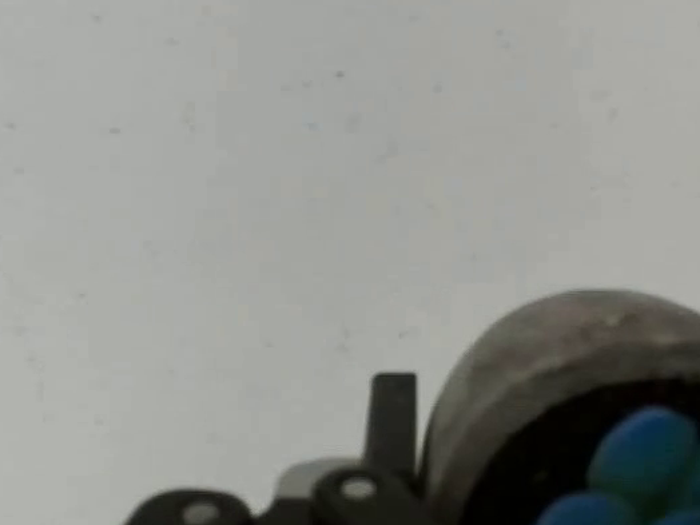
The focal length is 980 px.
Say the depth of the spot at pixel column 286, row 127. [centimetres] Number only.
23.7
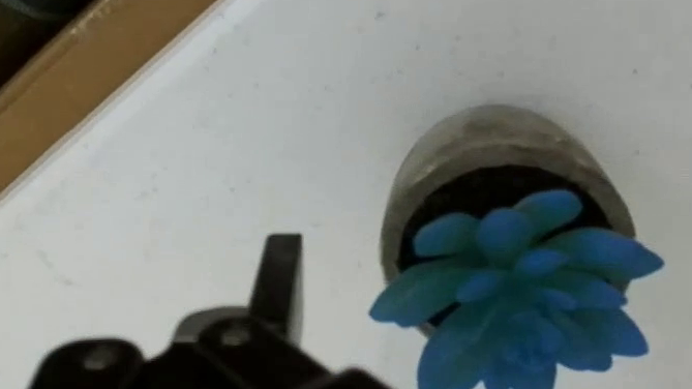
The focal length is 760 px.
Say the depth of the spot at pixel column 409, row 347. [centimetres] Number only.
26.3
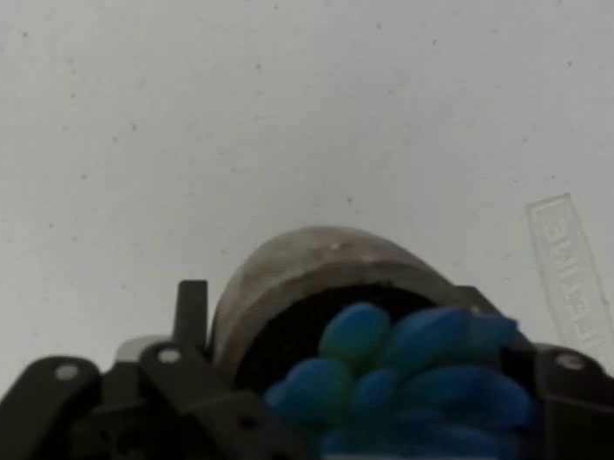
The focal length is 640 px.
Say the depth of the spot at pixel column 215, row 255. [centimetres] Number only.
19.8
